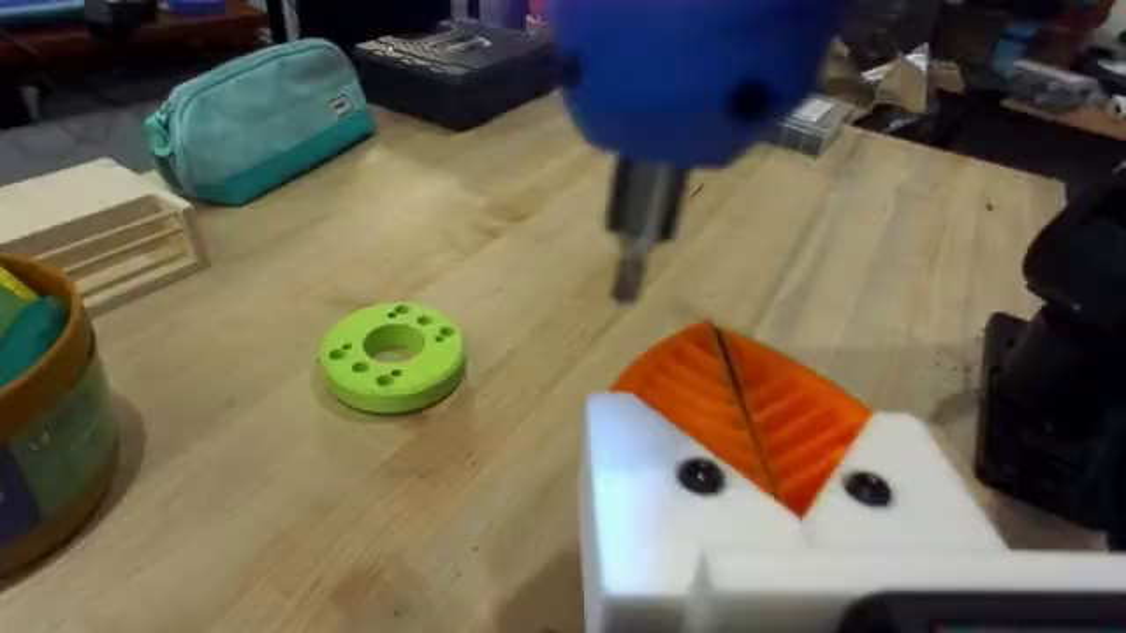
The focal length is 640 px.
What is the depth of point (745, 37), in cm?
7.2
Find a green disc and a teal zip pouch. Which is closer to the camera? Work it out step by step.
Green disc: pixel (393, 349), depth: about 42.2 cm
Teal zip pouch: pixel (268, 115), depth: about 57.0 cm
Comparison: 42.2 < 57.0
Closer to the camera: green disc
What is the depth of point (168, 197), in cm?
45.3
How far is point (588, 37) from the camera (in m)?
0.077
